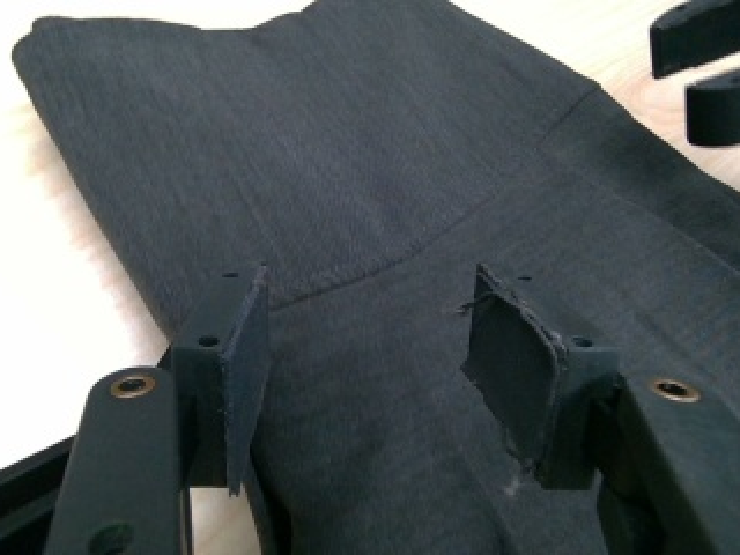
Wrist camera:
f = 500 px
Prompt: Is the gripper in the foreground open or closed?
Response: The gripper is open.

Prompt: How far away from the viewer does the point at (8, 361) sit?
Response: I'd estimate 0.132 meters.

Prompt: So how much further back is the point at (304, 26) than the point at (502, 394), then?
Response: 0.145 meters, approximately.

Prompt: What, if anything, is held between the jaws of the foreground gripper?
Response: Nothing is held between the gripper's jaws.

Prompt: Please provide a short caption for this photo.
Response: Robot gripper above a dark garment

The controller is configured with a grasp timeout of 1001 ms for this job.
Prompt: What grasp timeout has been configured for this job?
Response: The configured grasp timeout is 1001 ms.

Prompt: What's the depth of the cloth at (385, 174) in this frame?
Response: It's roughly 0.198 meters from the lens.

